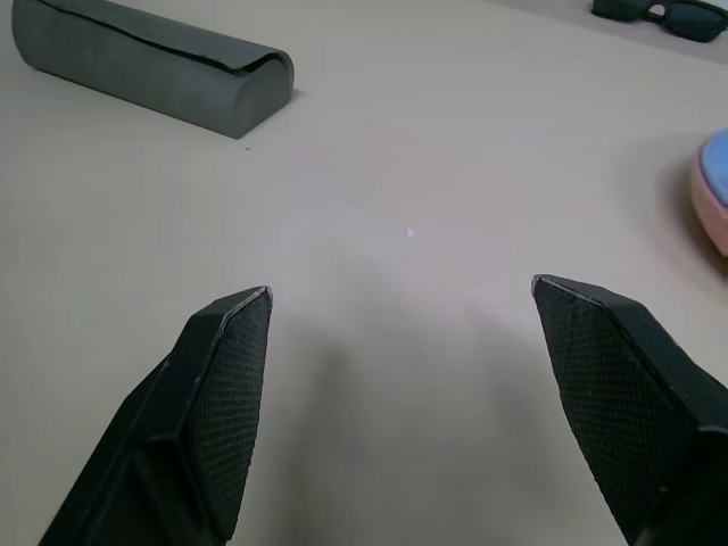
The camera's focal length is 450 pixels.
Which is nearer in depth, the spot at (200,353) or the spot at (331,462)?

The spot at (200,353).

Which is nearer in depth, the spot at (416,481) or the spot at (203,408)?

The spot at (203,408).

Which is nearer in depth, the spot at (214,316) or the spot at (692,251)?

The spot at (214,316).

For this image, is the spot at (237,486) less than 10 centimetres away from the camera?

Yes.

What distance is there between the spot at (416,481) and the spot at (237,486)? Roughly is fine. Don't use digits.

Five centimetres.

